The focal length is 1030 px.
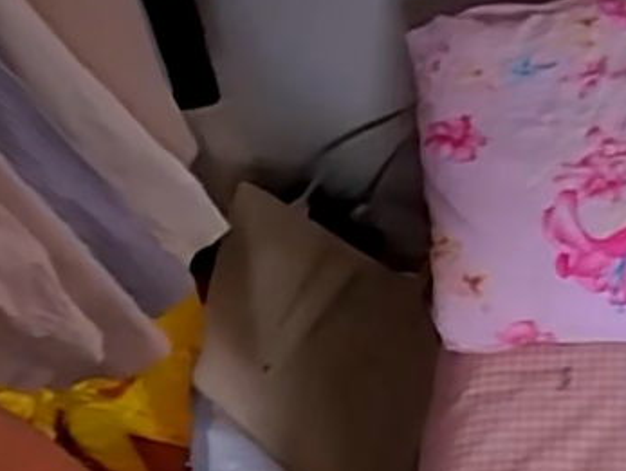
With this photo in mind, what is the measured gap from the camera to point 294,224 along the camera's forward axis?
1220 mm

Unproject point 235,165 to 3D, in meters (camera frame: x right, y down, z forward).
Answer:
(-0.096, -0.088, 1.304)

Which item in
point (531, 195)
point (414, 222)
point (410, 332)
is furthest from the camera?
point (414, 222)

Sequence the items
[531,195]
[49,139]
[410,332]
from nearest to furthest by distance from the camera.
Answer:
[49,139]
[531,195]
[410,332]

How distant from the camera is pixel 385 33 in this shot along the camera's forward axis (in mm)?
1090

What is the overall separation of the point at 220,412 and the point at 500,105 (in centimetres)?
66.9

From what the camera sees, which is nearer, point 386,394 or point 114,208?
point 114,208

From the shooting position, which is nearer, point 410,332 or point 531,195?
point 531,195

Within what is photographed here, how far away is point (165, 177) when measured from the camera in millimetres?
721

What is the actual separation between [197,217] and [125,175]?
0.086m

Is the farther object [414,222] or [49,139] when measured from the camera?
[414,222]

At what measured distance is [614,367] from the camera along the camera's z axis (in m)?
0.762

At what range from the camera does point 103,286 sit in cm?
66.8

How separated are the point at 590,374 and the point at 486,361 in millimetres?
81

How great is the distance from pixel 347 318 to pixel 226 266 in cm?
16.0

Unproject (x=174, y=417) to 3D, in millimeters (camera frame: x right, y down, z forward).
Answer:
(-145, 192, 1098)

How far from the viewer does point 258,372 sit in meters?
1.240

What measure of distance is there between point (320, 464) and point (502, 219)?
21.17 inches

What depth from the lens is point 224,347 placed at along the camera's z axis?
49.74 inches

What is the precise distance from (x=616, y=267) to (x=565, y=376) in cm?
9.1

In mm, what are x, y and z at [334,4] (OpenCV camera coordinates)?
(24, -247, 1110)

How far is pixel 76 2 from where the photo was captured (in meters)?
0.724

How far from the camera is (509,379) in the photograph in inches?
30.51
